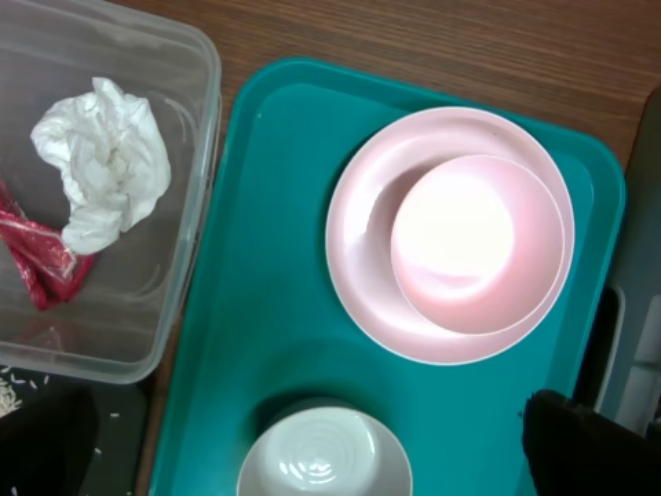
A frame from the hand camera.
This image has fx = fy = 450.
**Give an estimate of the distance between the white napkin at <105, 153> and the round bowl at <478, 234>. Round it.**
26 centimetres

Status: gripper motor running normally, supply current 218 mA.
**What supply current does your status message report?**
The status message reports a supply current of 218 mA.

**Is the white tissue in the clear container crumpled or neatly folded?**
Crumpled

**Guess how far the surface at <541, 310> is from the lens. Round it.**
34 centimetres

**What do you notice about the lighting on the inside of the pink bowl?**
Bright, washed-out glare

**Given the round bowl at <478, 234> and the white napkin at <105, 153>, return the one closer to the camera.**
The white napkin

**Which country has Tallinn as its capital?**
Estonia

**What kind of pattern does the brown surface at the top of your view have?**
It has a streaky wood-grain pattern.

